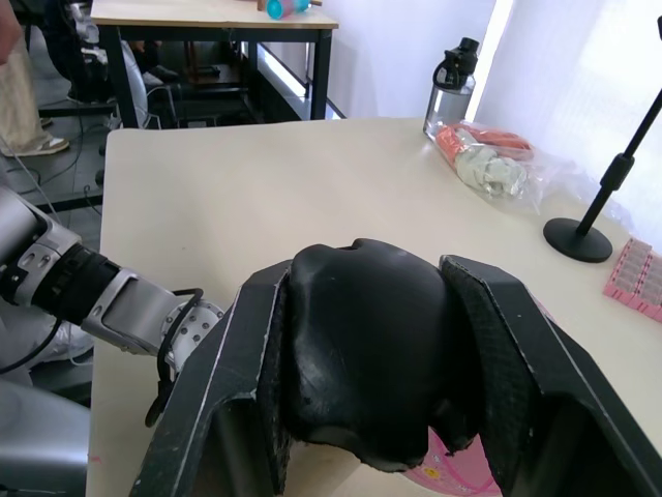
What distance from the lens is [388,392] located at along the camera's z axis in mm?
64

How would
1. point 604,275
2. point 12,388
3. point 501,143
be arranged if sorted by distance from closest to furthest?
point 12,388 < point 604,275 < point 501,143

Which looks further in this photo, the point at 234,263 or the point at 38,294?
the point at 234,263

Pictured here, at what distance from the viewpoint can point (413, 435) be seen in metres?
0.06

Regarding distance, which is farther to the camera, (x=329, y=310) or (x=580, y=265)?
(x=580, y=265)

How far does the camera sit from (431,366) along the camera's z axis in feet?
0.22

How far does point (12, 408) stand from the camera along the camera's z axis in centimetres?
44.1

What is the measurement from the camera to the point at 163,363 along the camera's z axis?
1.048 feet

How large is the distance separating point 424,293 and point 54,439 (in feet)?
1.82

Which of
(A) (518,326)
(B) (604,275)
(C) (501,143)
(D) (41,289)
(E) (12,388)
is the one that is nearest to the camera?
(A) (518,326)

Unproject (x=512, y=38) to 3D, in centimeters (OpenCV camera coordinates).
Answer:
(42.6, -47.9, 91.9)

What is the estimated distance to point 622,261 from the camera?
0.60m

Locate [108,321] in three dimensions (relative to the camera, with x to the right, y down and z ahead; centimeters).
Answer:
(-18.2, 6.3, 32.3)

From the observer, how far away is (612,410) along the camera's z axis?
2.21 inches

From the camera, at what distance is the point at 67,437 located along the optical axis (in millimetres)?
468

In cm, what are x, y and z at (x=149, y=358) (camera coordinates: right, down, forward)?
(-18.4, 11.7, 40.3)

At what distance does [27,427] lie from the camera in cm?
44.1

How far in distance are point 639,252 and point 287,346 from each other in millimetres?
745

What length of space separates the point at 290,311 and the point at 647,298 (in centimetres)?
63.7

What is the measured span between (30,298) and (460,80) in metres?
0.81

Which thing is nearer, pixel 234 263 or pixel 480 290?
pixel 480 290

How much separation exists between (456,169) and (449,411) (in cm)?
73.7

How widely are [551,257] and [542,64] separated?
49.5 cm
